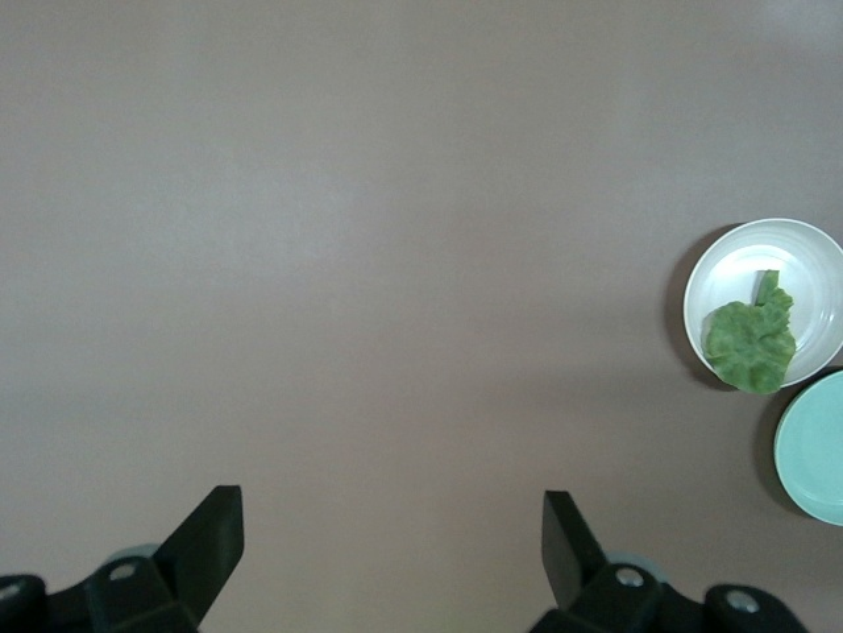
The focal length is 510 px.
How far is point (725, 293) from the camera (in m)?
0.598
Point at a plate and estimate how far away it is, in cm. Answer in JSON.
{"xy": [809, 435], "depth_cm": 61.0}
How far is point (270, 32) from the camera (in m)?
0.582
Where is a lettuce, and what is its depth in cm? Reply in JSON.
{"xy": [751, 343], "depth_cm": 58.7}
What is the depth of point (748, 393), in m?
0.621
